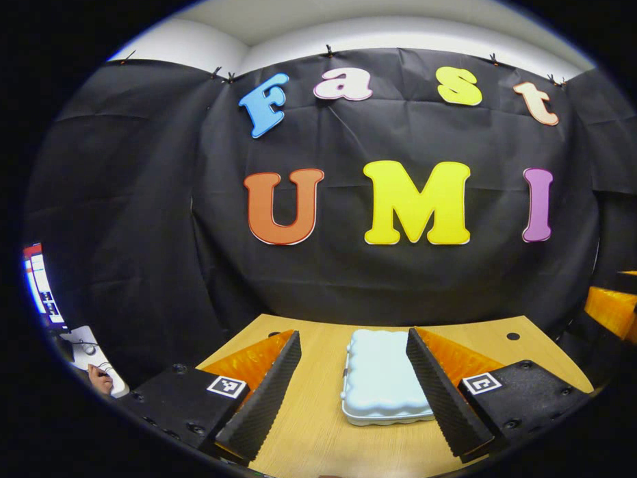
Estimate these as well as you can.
Measured from the camera, the farther of pixel 491,341 and pixel 432,104 is pixel 432,104.
Measured from the camera, the farther of pixel 422,174 and pixel 179,183 is pixel 179,183.
The depth of pixel 389,213 is 61 cm.
